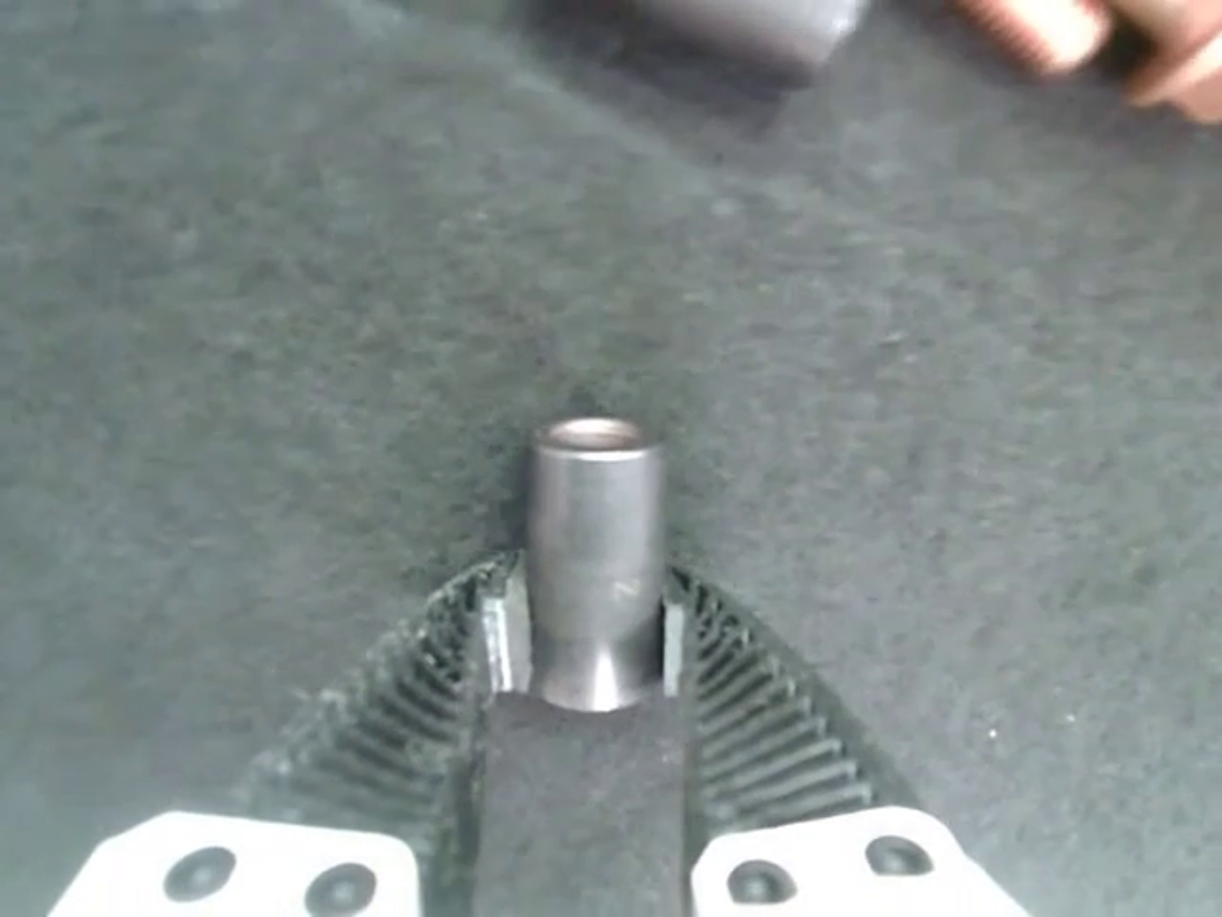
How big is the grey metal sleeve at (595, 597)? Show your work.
Physical size ≈ 4.3 cm
Edge pixels: (595, 417), (595, 711)
Size in the image = 711 − 417 = 294 px
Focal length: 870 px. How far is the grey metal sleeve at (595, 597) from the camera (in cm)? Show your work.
Distance = focal length × physical size ÷ size in the image = 870 × 4.3 ÷ 294 = 12.7 cm
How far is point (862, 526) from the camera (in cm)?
13.9
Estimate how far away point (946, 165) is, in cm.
12.5
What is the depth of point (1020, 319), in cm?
13.2
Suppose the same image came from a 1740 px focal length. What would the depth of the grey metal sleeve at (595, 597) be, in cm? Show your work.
Distance = focal length × physical size ÷ size in the image = 1740 × 4.3 ÷ 294 = 25.4 cm
